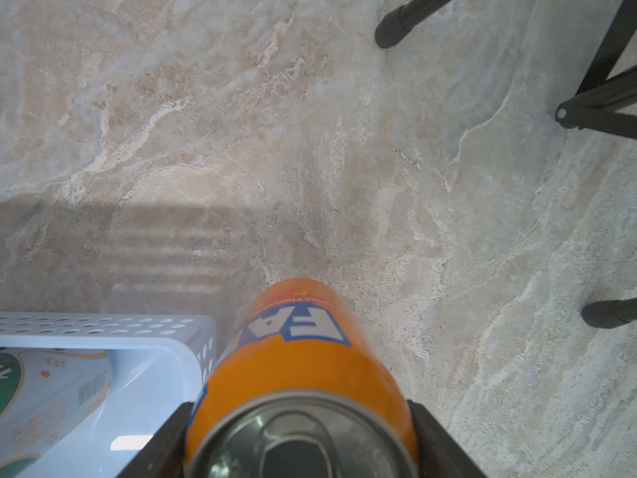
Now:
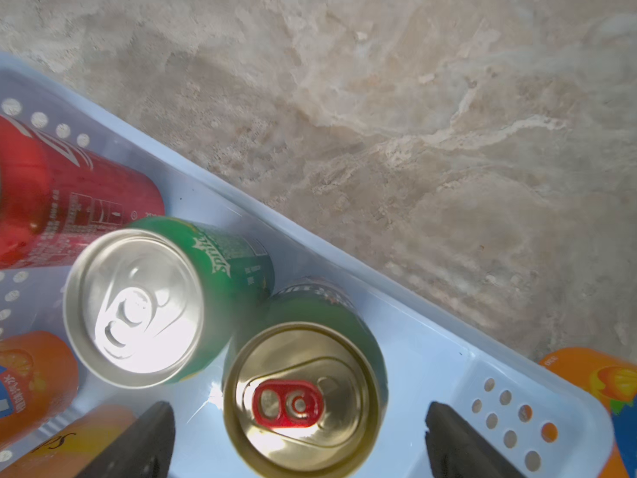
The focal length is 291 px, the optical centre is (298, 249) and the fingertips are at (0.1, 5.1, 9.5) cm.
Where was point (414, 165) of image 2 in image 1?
[92, 195]
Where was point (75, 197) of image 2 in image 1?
out of view
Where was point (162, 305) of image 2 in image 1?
out of view
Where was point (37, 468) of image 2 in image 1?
out of view
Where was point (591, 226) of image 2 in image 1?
[247, 170]
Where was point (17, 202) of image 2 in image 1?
out of view
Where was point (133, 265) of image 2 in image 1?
out of view
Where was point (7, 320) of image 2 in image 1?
out of view
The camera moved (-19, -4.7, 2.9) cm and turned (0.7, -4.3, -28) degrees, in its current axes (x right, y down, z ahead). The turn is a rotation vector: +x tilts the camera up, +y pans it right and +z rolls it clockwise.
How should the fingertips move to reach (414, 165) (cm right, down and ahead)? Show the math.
In image 1: (92, 195)
Lens distortion: small
With the camera's turn undone = (92, 195) rotated by (-0.7, 4.3, 28) degrees = (168, 120)
Shift in x = 168 - 414 = -246 px
Pixels from centre = 168 - 298 = -130 px
Depth = (focal length · move right - pixels from centre · move ahead) / shift = (291 · (-19) - (-130) · 2.9) / (-246) = (-5529 - (-377)) / (-246) = -5152 / (-246) = 20.9 cm
Right of the camera ≈ 8.4 cm
Down from the camera ≈ -5.7 cm
From the fingertips = (right, down, depth) - fingertips = (8.4, -5.7, 20.9) - (0.1, 5.1, 9.5) = (8.3, -10.8, 11.4) cm
Would closing now pinch that exact spot? no
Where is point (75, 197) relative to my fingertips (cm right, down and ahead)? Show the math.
In image 1: out of view, so can't triangulate
Depth ≈ 14.1 cm
Right of the camera = (x - centre x) · depth / focal length = (75 - 298) · 14.1 / 291 = -10.8 cm
Down from the camera = (y - centre y) · depth / focal length = (197 - 249) · 14.1 / 291 = -2.5 cm
From the fingertips = (right, down, depth) - fingertips = (-10.8, -2.5, 14.1) - (0.1, 5.1, 9.5) = (-10.9, -7.6, 4.6) cm
Would closing now pinch that exact spot? no
